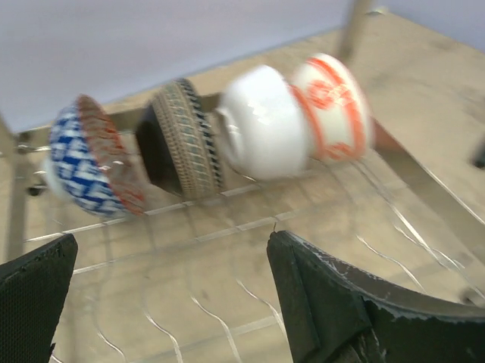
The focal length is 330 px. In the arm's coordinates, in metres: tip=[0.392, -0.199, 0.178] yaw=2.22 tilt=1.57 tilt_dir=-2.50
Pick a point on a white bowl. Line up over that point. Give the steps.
White bowl: pixel (264, 131)
Spot straight below the gripper: (195, 348)
Error right in the picture ≈ 0.063 m
Error up in the picture ≈ 0.129 m
Picture right, in the arm's axes = (cos(yaw), sin(yaw)) = (cos(2.22), sin(2.22)) = (-0.605, 0.797)
Picture up, in the arm's axes = (-sin(yaw), cos(yaw)) = (-0.797, -0.605)
Move = error right · picture right + error up · picture up = 0.063 · (-0.605, 0.797) + 0.129 · (-0.797, -0.605) = (-0.141, -0.028) m
Goal = tip + move = (0.392, -0.199) + (-0.141, -0.028) = (0.251, -0.227) m
Distance to move = √((-0.141)² + (-0.028)²) = 0.144 m
Lined up before moving (within 0.02 m)? 0.144 ≥ 0.02, so no
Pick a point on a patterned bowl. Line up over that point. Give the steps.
Patterned bowl: pixel (97, 177)
Spot straight below the gripper: (195, 348)
Error right in the picture ≈ -0.067 m
Error up in the picture ≈ 0.084 m
Picture right, in the arm's axes = (cos(yaw), sin(yaw)) = (cos(2.22), sin(2.22)) = (-0.605, 0.797)
Picture up, in the arm's axes = (-sin(yaw), cos(yaw)) = (-0.797, -0.605)
Move = error right · picture right + error up · picture up = -0.067 · (-0.605, 0.797) + 0.084 · (-0.797, -0.605) = (-0.026, -0.104) m
Goal = tip + move = (0.392, -0.199) + (-0.026, -0.104) = (0.366, -0.303) m
Distance to move = √((-0.026)² + (-0.104)²) = 0.107 m
Lined up before moving (within 0.02 m)? 0.107 ≥ 0.02, so no
